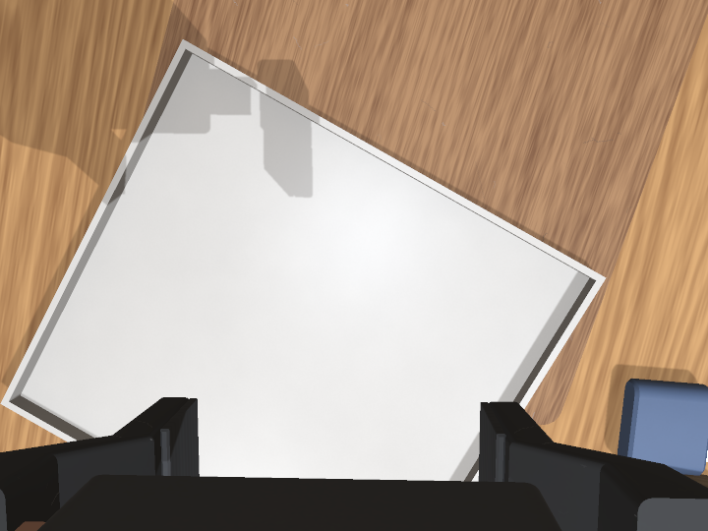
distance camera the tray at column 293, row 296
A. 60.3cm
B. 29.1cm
B
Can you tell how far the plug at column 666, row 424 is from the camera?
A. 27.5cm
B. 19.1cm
A
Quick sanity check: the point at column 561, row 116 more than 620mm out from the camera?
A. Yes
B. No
B
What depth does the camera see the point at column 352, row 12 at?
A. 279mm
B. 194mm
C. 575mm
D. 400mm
A
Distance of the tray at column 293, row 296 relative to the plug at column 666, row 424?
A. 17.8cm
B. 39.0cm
A
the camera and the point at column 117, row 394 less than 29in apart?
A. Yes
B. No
A
